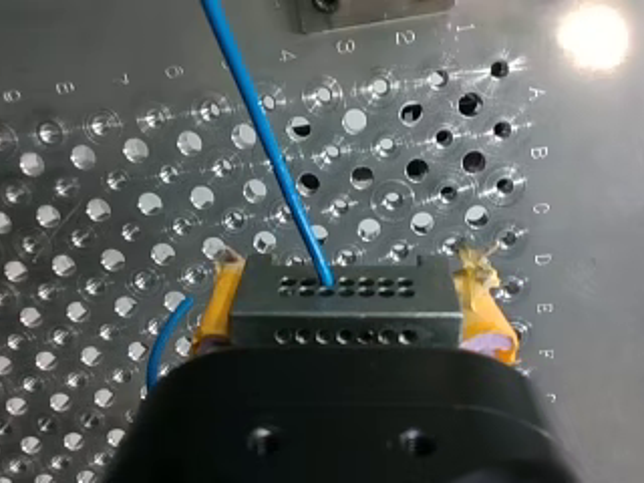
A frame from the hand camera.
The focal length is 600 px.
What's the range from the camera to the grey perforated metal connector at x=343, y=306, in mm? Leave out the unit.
106

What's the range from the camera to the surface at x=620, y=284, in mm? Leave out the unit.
244

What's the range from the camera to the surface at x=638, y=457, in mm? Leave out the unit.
271

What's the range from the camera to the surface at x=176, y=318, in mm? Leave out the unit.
249

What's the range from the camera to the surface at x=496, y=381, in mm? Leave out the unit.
81

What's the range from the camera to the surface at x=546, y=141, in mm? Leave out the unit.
227

